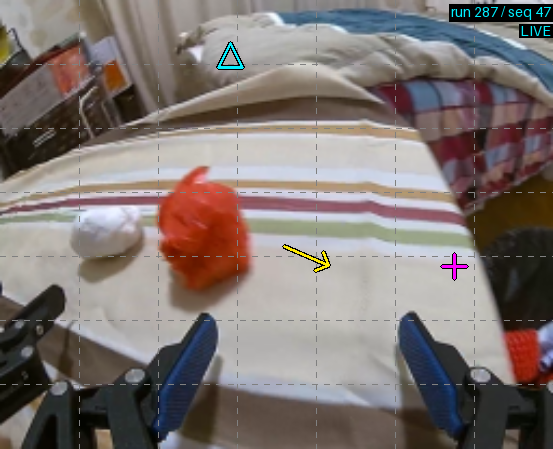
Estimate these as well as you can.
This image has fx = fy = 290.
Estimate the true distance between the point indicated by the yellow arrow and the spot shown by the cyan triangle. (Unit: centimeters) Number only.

48.5

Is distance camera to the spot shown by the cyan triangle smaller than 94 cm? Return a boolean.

True

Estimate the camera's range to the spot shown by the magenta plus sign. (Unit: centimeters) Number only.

13.7

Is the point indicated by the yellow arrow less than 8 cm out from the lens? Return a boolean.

False

